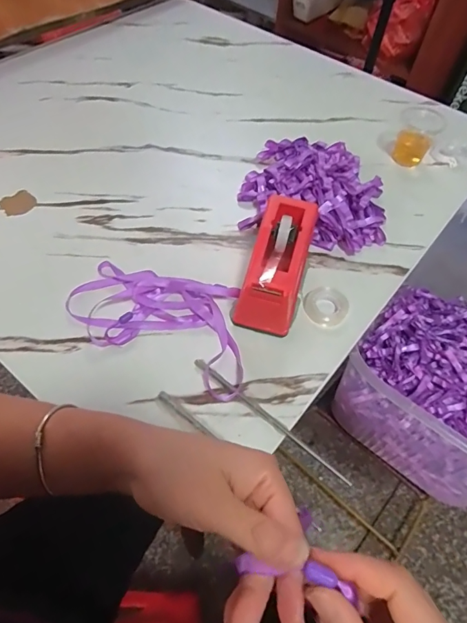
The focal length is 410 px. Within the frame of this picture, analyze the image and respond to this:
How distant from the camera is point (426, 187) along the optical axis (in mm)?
612

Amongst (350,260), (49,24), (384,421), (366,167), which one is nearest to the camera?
(350,260)

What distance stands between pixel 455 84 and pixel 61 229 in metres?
1.85

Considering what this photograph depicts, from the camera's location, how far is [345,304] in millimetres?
465

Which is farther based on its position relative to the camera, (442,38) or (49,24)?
(442,38)

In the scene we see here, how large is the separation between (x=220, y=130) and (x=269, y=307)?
0.42 metres

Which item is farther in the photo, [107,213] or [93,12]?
[93,12]

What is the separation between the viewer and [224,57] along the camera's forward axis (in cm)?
85.0

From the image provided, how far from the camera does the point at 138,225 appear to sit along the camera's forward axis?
536 millimetres

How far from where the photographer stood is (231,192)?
0.58 meters

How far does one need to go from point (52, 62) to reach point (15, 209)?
40.0cm

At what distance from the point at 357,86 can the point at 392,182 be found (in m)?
0.30

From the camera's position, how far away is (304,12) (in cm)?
170.3

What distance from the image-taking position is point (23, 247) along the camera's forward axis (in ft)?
1.67

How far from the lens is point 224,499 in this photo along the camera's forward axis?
0.22 m

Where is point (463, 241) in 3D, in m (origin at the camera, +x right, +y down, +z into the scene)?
(0.908, -0.276, 1.614)

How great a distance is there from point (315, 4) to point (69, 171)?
1606mm

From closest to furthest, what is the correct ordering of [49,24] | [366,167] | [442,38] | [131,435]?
[131,435], [366,167], [49,24], [442,38]

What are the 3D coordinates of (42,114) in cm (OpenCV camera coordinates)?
(-32.3, -33.3, 69.2)

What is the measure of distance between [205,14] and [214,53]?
11.9 centimetres

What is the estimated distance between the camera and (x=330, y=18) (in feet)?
5.66

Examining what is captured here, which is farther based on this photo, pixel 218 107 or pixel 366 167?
pixel 218 107

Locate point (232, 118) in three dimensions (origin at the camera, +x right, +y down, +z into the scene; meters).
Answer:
(-0.002, -0.330, 0.698)
